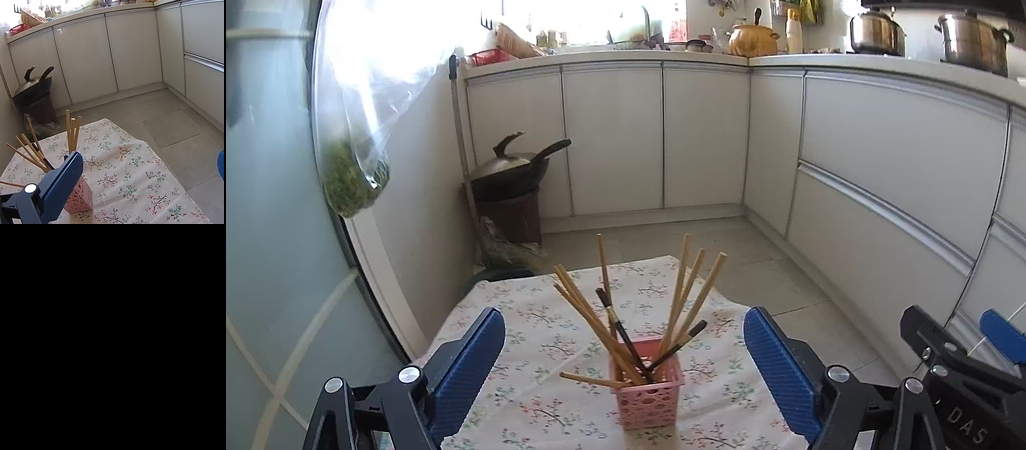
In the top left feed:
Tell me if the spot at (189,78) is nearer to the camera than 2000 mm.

Yes.

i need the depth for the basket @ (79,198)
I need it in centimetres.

33.1 cm.

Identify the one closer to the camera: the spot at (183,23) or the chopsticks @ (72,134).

The chopsticks @ (72,134).

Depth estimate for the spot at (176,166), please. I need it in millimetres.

713 mm.

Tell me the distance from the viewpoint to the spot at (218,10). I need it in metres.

0.503 m.

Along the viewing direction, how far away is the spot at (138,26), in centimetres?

116.0 cm.

